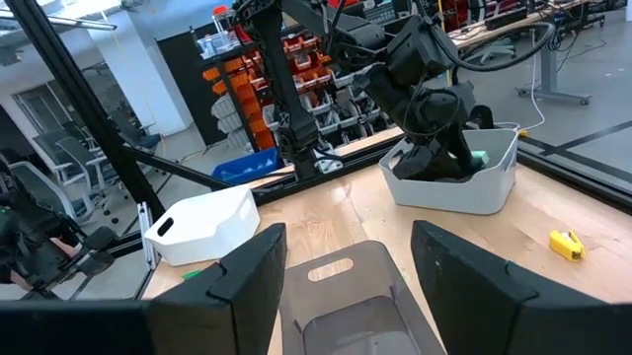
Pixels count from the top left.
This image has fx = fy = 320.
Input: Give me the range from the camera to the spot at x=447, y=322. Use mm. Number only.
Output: 82
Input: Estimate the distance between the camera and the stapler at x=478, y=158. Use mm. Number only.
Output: 506
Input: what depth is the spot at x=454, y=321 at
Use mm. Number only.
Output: 79
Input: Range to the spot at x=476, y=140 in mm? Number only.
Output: 558
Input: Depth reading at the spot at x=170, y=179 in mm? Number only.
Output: 3711
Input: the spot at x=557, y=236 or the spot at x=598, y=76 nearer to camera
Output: spot at x=557, y=236
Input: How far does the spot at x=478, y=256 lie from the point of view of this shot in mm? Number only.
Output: 76
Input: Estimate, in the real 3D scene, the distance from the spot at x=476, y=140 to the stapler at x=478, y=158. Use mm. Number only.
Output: 67
